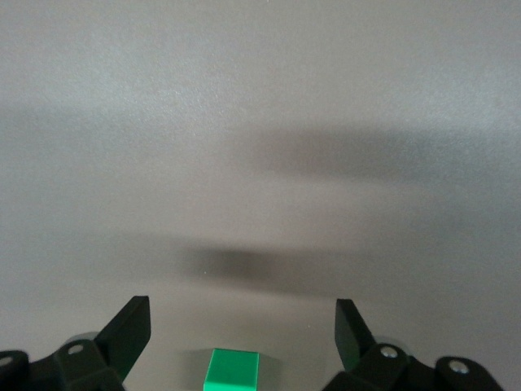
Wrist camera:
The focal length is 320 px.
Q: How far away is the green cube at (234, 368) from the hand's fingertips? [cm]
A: 8.1 cm
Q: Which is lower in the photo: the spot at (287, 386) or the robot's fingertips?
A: the spot at (287, 386)
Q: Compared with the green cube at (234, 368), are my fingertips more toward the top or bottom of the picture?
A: top
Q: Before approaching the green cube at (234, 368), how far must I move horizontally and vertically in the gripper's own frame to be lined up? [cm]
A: 1.0 cm left and 6.2 cm down
